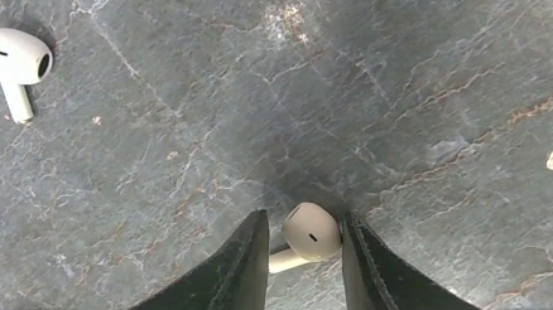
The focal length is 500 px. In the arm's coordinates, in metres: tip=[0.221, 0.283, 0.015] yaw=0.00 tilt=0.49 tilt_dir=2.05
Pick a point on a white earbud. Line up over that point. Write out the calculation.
White earbud: pixel (13, 59)
Going straight down, the gripper lands at: (305, 222)
Offset right in the image ≈ -0.082 m
Offset up in the image ≈ 0.048 m
Image right, in the arm's axes = (cos(yaw), sin(yaw)) = (cos(0.00), sin(0.00)) = (1.000, 0.000)
Image up, in the arm's axes = (-sin(yaw), cos(yaw)) = (0.000, 1.000)
Move = offset right × image right + offset up × image up = -0.082 × (1.000, 0.000) + 0.048 × (0.000, 1.000) = (-0.082, 0.048) m
Target = tip + move = (0.221, 0.283) + (-0.082, 0.048) = (0.139, 0.331) m
Length of the move = √((-0.082)² + 0.048²) = 0.095 m
Lined up before moving (within 0.02 m)? 0.095 ≥ 0.02, so no
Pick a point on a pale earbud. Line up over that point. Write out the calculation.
Pale earbud: pixel (315, 229)
Going straight down, the gripper lands at: (305, 222)
Offset right in the image ≈ 0.003 m
Offset up in the image ≈ -0.001 m
Image right, in the arm's axes = (cos(yaw), sin(yaw)) = (cos(0.00), sin(0.00)) = (1.000, 0.000)
Image up, in the arm's axes = (-sin(yaw), cos(yaw)) = (0.000, 1.000)
Move = offset right × image right + offset up × image up = 0.003 × (1.000, 0.000) + (-0.001) × (0.000, 1.000) = (0.003, -0.001) m
Target = tip + move = (0.221, 0.283) + (0.003, -0.001) = (0.224, 0.282) m
Length of the move = √(0.003² + (-0.001)²) = 0.003 m
Lined up before moving (within 0.02 m)? 0.003 < 0.02, so yes
